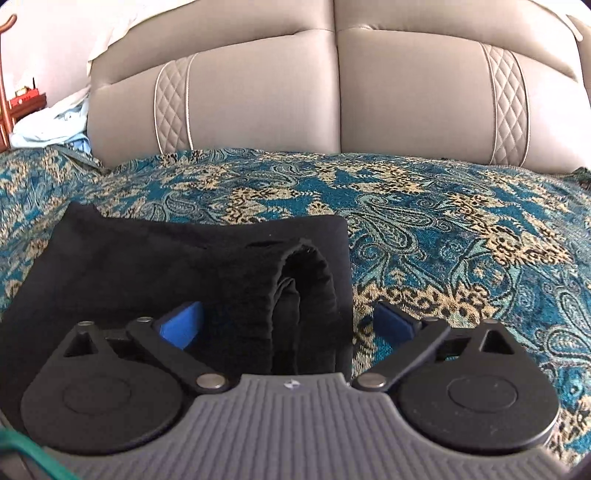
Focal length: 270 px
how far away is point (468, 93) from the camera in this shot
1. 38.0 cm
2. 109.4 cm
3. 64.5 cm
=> 1.
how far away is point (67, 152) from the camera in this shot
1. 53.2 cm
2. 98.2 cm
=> 1.
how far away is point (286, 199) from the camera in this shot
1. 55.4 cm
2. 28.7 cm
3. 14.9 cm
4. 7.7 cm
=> 2.
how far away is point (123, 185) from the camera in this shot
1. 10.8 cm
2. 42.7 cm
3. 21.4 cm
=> 2.
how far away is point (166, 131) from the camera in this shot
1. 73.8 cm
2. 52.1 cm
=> 2.
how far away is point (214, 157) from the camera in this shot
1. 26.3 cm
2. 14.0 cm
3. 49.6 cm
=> 3.
